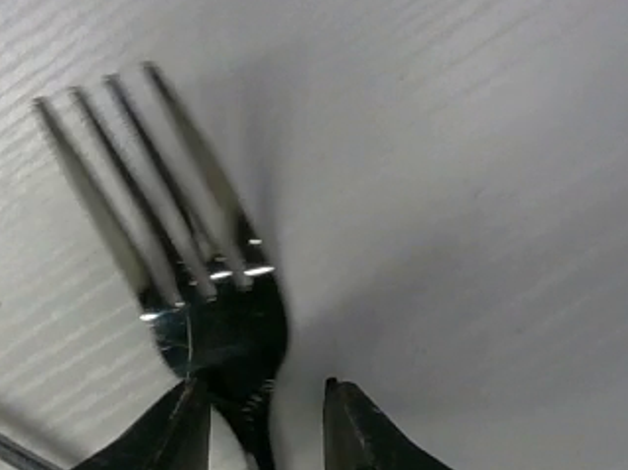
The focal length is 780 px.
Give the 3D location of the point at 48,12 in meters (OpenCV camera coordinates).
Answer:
(-0.046, -0.039, 0.134)

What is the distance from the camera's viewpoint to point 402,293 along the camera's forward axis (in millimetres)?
143

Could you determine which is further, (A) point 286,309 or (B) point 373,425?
(A) point 286,309

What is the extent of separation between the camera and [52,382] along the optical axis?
14.7cm

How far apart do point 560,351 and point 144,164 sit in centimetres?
8.3

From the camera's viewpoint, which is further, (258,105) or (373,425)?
(258,105)

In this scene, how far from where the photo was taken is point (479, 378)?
146 mm

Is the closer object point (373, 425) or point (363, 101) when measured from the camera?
point (373, 425)

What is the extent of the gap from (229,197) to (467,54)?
0.156 feet

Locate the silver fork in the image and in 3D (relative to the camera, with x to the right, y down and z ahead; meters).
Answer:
(201,244), at (-0.021, 0.002, 0.141)

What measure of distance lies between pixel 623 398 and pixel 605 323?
0.015 m

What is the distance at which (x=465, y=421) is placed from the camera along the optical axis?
0.148 meters

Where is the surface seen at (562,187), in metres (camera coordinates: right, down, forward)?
(0.043, -0.008, 0.139)

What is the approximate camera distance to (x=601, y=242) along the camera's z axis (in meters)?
0.141

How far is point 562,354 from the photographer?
5.70 inches

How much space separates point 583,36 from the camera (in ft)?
0.441

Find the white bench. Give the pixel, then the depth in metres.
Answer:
[625,117], 0.137 metres

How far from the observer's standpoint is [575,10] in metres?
0.134

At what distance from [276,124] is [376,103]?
0.058 ft
